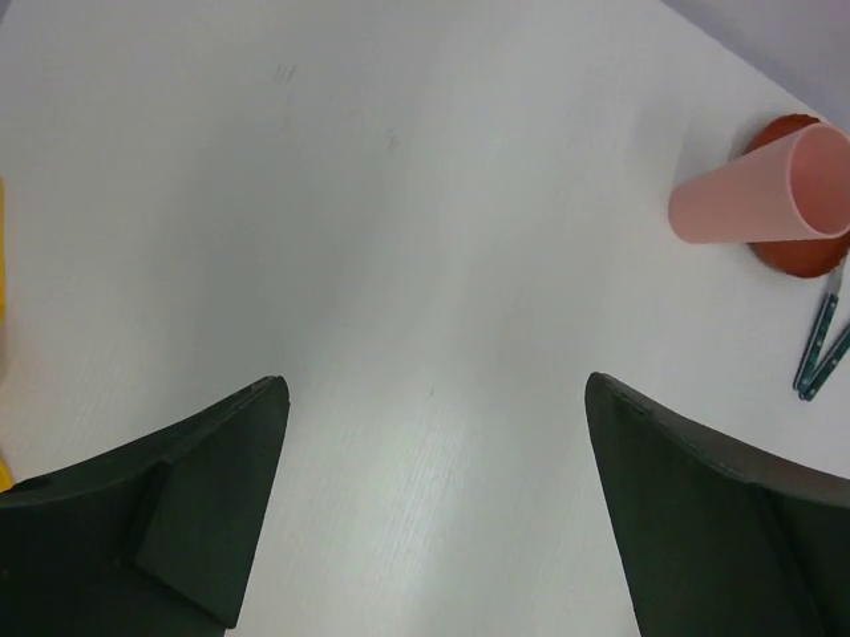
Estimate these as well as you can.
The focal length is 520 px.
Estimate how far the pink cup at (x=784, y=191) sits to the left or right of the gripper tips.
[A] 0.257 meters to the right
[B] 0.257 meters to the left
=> A
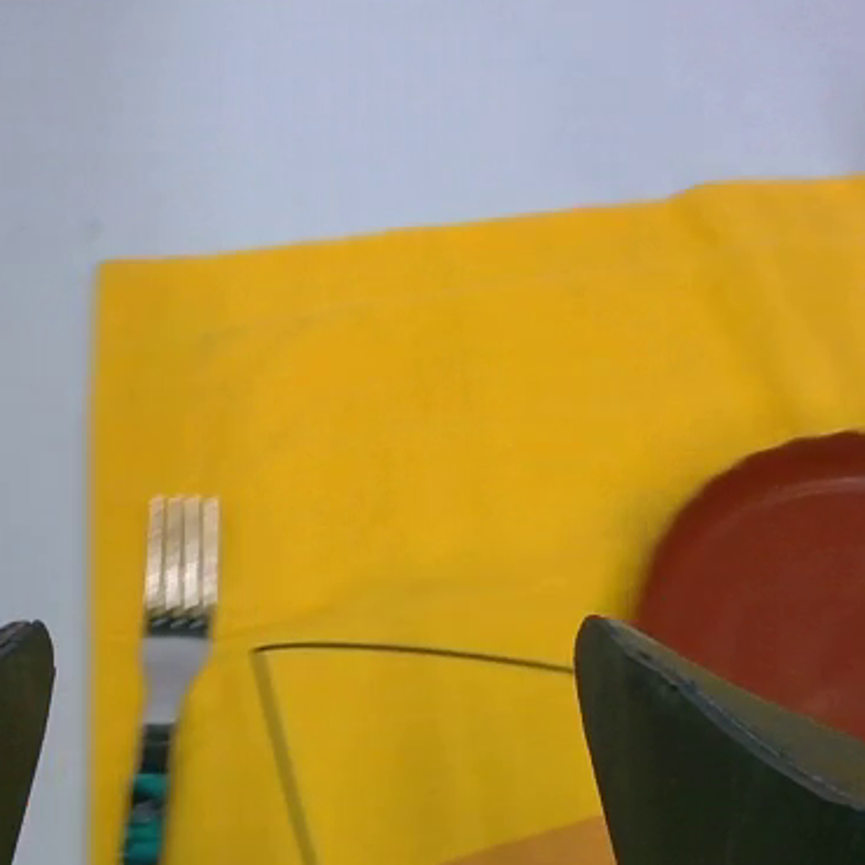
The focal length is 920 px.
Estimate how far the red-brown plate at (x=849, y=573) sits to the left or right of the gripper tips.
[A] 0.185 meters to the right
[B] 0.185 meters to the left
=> A
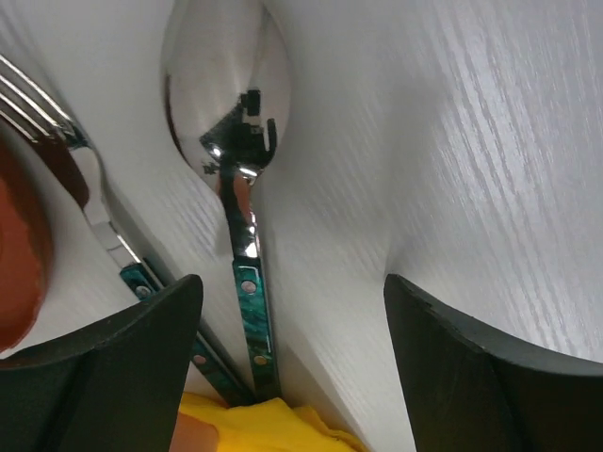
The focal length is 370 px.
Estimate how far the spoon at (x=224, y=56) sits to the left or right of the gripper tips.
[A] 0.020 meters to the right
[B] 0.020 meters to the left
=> B
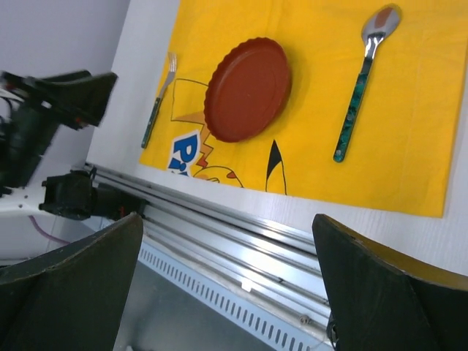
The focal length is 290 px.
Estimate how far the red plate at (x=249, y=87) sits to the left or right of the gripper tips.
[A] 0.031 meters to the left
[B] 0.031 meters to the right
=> B
